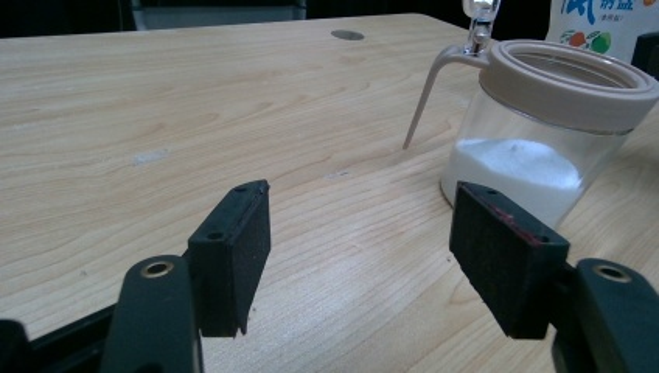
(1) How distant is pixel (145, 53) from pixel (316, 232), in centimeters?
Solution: It comes to 30.3 cm.
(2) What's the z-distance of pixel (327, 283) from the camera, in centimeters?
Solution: Around 16.5 cm.
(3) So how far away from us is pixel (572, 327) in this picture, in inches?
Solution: Somewhere near 2.5 in.
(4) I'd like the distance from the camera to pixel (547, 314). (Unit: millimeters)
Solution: Roughly 70 mm from the viewpoint.
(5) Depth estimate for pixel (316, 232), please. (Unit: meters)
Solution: Approximately 0.190 m.
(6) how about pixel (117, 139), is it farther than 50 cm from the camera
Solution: nope
